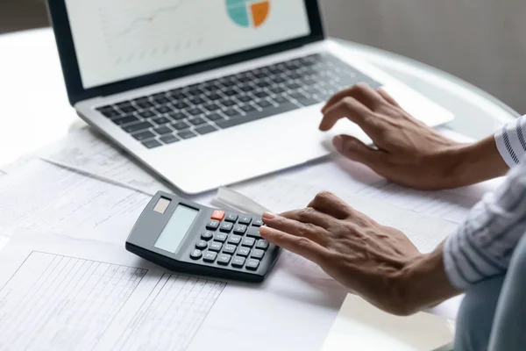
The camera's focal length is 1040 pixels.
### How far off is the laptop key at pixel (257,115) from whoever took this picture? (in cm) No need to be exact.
around 102 cm

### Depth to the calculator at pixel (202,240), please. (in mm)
around 834 mm

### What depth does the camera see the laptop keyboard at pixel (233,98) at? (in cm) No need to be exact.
around 104 cm

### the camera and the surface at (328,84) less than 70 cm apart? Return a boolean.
false

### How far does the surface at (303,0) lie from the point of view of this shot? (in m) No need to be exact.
around 1.14 m

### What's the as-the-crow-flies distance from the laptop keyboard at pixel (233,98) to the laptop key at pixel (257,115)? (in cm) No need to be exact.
around 4 cm

